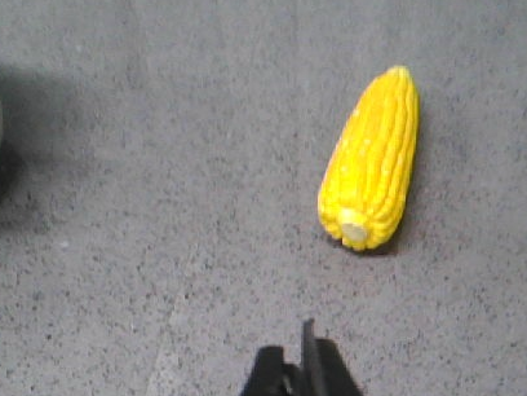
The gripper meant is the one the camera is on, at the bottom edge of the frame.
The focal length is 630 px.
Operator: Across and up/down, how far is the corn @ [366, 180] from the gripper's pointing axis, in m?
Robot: right 0.042 and down 0.039
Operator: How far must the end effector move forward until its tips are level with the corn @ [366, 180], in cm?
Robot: 25.9
